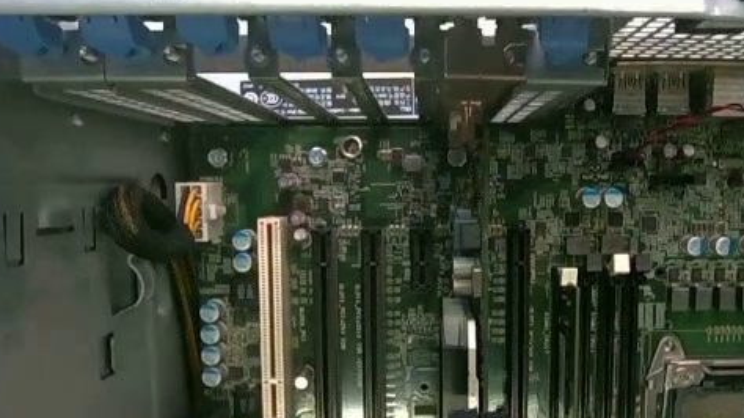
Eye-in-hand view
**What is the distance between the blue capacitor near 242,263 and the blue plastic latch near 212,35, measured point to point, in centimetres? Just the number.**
13.2

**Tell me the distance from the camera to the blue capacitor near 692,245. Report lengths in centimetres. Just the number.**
26.2

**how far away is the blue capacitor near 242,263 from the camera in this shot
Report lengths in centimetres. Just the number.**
25.4

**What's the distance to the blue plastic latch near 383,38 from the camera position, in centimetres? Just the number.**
14.1

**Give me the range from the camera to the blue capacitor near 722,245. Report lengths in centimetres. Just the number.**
26.1

